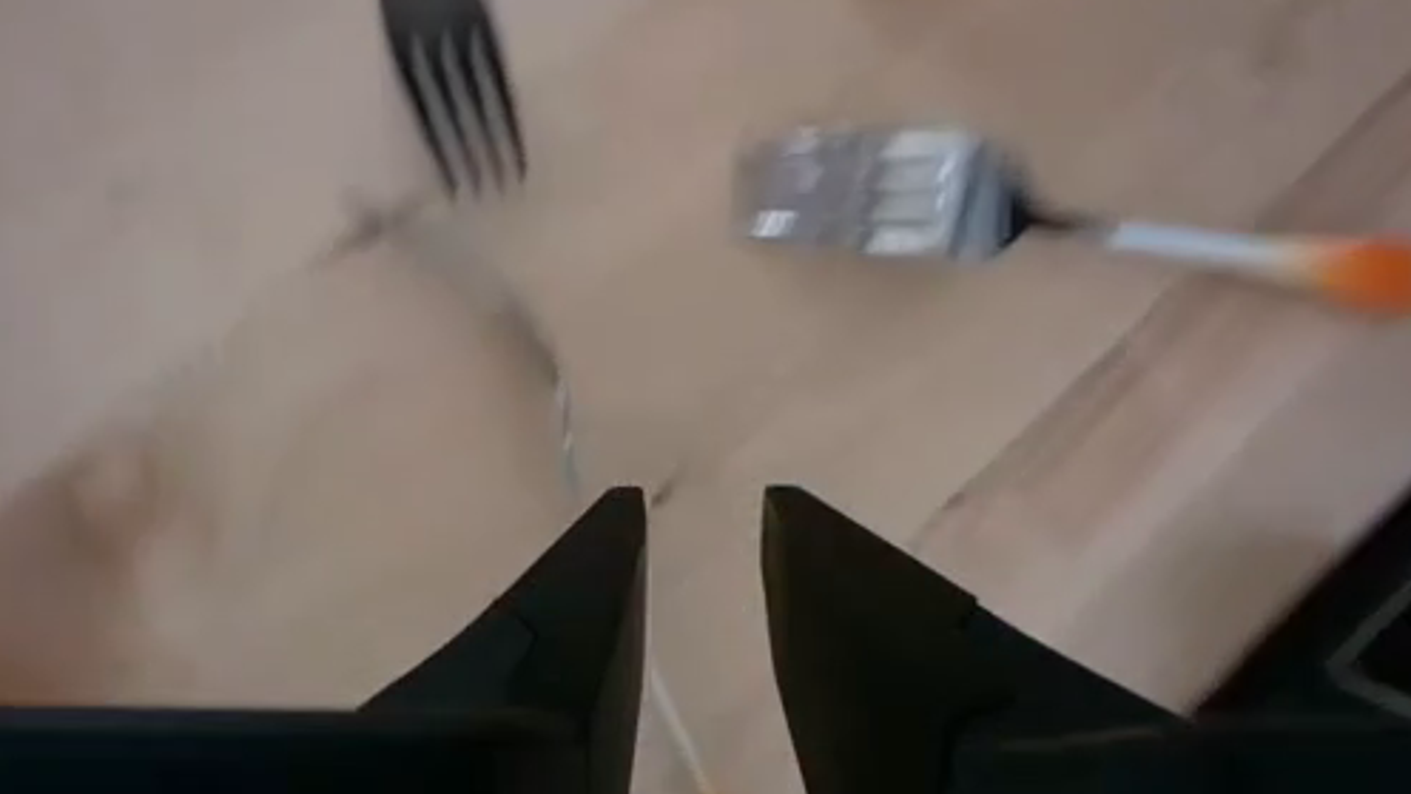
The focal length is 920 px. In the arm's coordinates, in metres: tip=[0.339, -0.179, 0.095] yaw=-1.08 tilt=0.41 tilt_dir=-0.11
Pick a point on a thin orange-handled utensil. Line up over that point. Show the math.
Thin orange-handled utensil: at (561, 422)
Spot straight below the gripper: (549, 439)
Error right in the picture ≈ 0.002 m
Error up in the picture ≈ 0.004 m
Picture right, in the arm's axes = (cos(yaw), sin(yaw)) = (cos(-1.08), sin(-1.08)) = (0.471, -0.882)
Picture up, in the arm's axes = (-sin(yaw), cos(yaw)) = (0.882, 0.471)
Move = error right × picture right + error up × picture up = 0.002 × (0.471, -0.882) + 0.004 × (0.882, 0.471) = (0.004, 0.000) m
New position = tip + move = (0.339, -0.179) + (0.004, 0.000) = (0.343, -0.179) m
Distance to move = √(0.004² + 0.000²) = 0.004 m
Lined up before the move (within 0.02 m)? 0.004 < 0.02, so yes
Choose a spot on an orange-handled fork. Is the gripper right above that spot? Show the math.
Orange-handled fork: at (891, 189)
Spot straight below the gripper: (549, 439)
Error right in the picture ≈ 0.073 m
Error up in the picture ≈ 0.056 m
Picture right, in the arm's axes = (cos(yaw), sin(yaw)) = (cos(-1.08), sin(-1.08)) = (0.471, -0.882)
Picture up, in the arm's axes = (-sin(yaw), cos(yaw)) = (0.882, 0.471)
Move = error right × picture right + error up × picture up = 0.073 × (0.471, -0.882) + 0.056 × (0.882, 0.471) = (0.084, -0.038) m
New position = tip + move = (0.339, -0.179) + (0.084, -0.038) = (0.423, -0.217) m
Distance to move = √(0.084² + (-0.038)²) = 0.092 m
Lined up (within 0.02 m)? 0.092 ≥ 0.02, so no
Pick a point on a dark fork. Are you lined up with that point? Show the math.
Dark fork: at (442, 38)
Spot straight below the gripper: (549, 439)
Error right in the picture ≈ -0.024 m
Error up in the picture ≈ 0.090 m
Picture right, in the arm's axes = (cos(yaw), sin(yaw)) = (cos(-1.08), sin(-1.08)) = (0.471, -0.882)
Picture up, in the arm's axes = (-sin(yaw), cos(yaw)) = (0.882, 0.471)
Move = error right × picture right + error up × picture up = -0.024 × (0.471, -0.882) + 0.090 × (0.882, 0.471) = (0.068, 0.064) m
New position = tip + move = (0.339, -0.179) + (0.068, 0.064) = (0.407, -0.115) m
Distance to move = √(0.068² + 0.064²) = 0.093 m
Lined up (within 0.02 m)? 0.093 ≥ 0.02, so no
